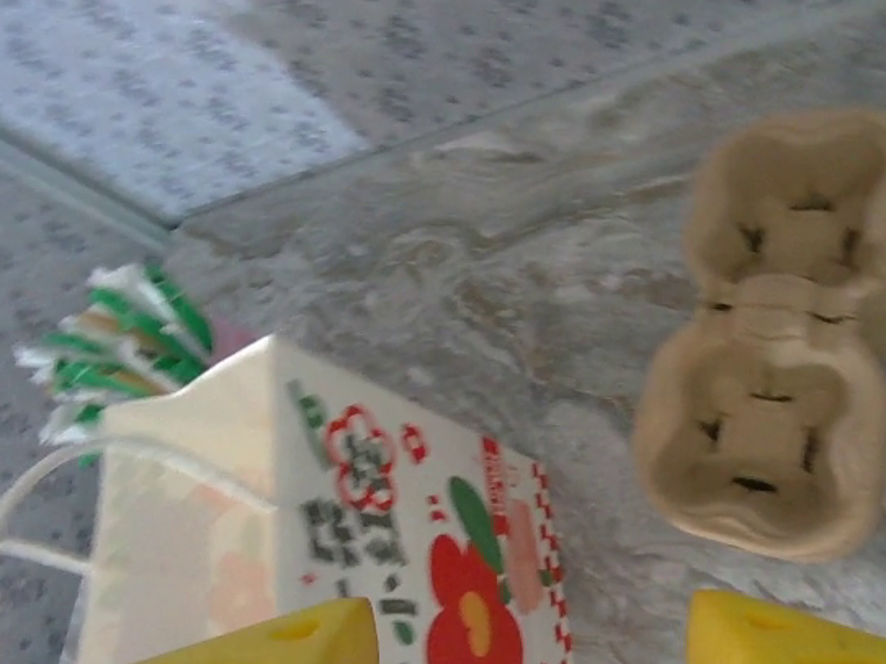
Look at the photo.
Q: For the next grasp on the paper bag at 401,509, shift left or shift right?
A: left
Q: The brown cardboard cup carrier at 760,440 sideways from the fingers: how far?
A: 11.8 cm right
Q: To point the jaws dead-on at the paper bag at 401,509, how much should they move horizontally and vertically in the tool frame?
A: 5.9 cm left and 11.0 cm down
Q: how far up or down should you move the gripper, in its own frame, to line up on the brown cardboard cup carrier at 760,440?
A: 9.1 cm down
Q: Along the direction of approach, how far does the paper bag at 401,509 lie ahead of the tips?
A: 17.8 cm
